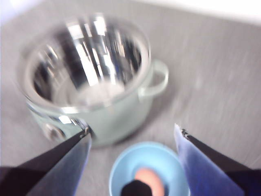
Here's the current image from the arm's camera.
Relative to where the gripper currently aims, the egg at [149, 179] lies 2.5cm right and 15.8cm down.
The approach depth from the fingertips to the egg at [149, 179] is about 11.3cm.
